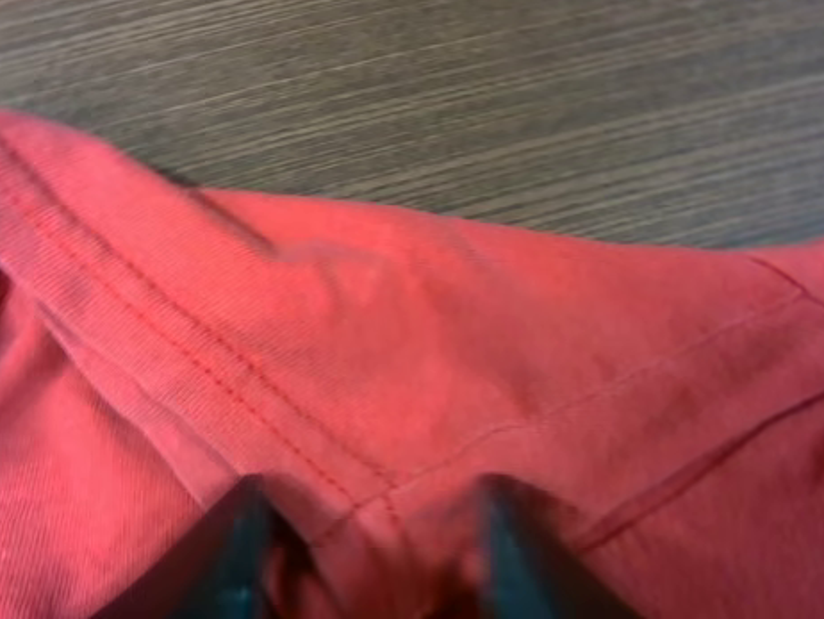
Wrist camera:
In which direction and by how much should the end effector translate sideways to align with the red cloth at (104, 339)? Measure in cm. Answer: 4.9 cm to the left
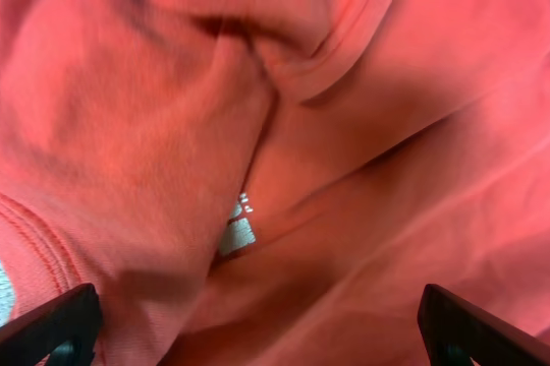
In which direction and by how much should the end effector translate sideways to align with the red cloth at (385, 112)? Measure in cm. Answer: 5.0 cm to the right
